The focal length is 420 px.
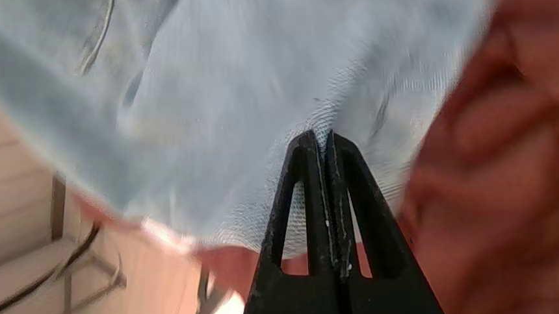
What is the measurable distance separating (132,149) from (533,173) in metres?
0.20

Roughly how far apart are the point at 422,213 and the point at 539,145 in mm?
55

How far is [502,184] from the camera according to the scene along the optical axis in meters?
0.16

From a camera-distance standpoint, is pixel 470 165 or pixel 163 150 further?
pixel 163 150

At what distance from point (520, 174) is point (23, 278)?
1.60 meters

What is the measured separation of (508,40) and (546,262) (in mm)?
82

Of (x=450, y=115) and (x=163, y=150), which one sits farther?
(x=163, y=150)

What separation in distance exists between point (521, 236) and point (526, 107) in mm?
50

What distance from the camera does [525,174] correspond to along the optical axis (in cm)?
15.3

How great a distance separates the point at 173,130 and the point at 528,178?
16.1 centimetres

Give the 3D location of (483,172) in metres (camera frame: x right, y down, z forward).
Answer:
(0.080, 0.006, 0.162)

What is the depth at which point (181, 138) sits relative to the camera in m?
0.21

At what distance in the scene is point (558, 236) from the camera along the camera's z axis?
148 mm

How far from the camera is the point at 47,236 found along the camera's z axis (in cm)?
151.4

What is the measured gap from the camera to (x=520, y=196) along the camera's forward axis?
0.15 metres

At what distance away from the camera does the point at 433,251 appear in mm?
182

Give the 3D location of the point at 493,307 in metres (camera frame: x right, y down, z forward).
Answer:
(0.086, 0.061, 0.168)

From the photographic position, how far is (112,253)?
1457 mm

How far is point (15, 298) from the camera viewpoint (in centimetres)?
131.8

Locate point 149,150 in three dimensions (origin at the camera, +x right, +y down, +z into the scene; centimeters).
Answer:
(-7.2, -0.4, 23.4)
